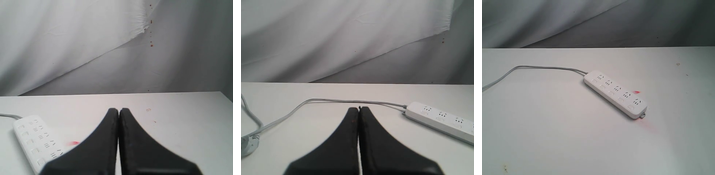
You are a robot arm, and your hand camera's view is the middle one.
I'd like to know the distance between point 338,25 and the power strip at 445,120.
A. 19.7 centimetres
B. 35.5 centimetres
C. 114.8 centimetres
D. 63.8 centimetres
D
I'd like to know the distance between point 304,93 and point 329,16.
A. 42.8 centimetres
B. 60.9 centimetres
A
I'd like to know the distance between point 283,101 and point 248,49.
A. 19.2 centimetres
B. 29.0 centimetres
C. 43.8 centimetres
C
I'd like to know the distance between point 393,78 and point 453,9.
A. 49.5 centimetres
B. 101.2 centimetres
A
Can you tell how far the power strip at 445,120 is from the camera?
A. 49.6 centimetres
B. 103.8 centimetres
A
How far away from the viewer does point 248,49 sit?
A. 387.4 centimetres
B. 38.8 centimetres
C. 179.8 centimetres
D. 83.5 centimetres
D
